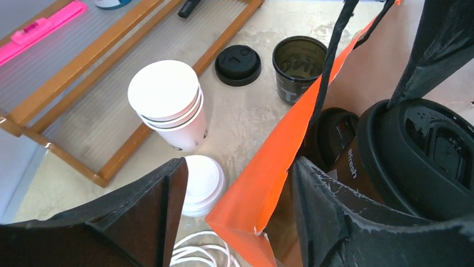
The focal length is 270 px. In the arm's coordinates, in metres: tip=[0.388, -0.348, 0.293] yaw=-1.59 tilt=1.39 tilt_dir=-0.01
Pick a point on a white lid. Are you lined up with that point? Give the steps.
White lid: at (165, 84)
Spot straight below the gripper: (261, 239)
Offset right in the image ≈ -0.112 m
Offset up in the image ≈ 0.161 m
Image right, in the arm's axes = (cos(yaw), sin(yaw)) = (cos(-1.59), sin(-1.59)) = (-0.019, -1.000)
Image up, in the arm's axes = (-sin(yaw), cos(yaw)) = (1.000, -0.019)
Move = offset right × image right + offset up × image up = -0.112 × (-0.019, -1.000) + 0.161 × (1.000, -0.019) = (0.163, 0.109) m
Goal = tip + move = (0.388, -0.348) + (0.163, 0.109) = (0.551, -0.239) m
Distance to move = √(0.163² + 0.109²) = 0.196 m
Lined up (within 0.02 m)? 0.196 ≥ 0.02, so no
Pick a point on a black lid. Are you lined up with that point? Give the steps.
Black lid: at (238, 67)
Spot straight below the gripper: (261, 239)
Offset right in the image ≈ -0.035 m
Offset up in the image ≈ 0.287 m
Image right, in the arm's axes = (cos(yaw), sin(yaw)) = (cos(-1.59), sin(-1.59)) = (-0.019, -1.000)
Image up, in the arm's axes = (-sin(yaw), cos(yaw)) = (1.000, -0.019)
Move = offset right × image right + offset up × image up = -0.035 × (-0.019, -1.000) + 0.287 × (1.000, -0.019) = (0.288, 0.030) m
Goal = tip + move = (0.388, -0.348) + (0.288, 0.030) = (0.676, -0.318) m
Distance to move = √(0.288² + 0.030²) = 0.290 m
Lined up (within 0.02 m)? 0.290 ≥ 0.02, so no
